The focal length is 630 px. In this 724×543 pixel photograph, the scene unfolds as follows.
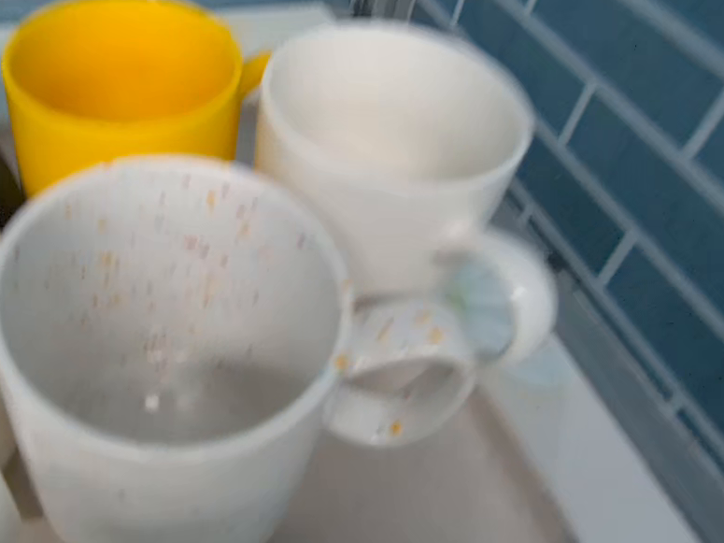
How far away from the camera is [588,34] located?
1.232 ft

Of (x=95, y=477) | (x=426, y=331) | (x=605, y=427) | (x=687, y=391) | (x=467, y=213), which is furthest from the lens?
(x=687, y=391)

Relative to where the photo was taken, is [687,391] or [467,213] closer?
[467,213]

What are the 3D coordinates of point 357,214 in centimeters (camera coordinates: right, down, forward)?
(-0.3, -1.5, 18.3)

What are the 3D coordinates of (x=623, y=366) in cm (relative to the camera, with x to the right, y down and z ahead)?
(12.6, 4.4, 37.9)

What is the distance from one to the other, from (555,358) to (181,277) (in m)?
0.172

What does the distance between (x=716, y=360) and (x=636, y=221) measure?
6.9cm

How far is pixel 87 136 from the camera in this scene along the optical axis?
170mm

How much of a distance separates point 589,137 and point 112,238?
0.287m

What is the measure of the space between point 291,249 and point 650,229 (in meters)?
0.240

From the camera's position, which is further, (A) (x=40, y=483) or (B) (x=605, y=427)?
(B) (x=605, y=427)

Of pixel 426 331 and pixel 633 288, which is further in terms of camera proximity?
pixel 633 288

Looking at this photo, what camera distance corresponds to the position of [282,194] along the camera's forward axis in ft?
0.565

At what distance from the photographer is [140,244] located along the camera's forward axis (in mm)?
188

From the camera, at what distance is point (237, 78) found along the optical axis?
199mm

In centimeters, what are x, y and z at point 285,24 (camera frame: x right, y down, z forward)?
(-5.5, -16.2, 44.0)

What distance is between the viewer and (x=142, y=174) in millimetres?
170

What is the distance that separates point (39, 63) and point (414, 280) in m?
0.148

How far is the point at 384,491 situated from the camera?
0.779 ft

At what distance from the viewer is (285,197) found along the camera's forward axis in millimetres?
172

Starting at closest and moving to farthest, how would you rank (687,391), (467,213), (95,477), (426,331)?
1. (95,477)
2. (426,331)
3. (467,213)
4. (687,391)

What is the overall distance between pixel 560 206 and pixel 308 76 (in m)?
0.230

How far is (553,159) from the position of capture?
16.15 inches
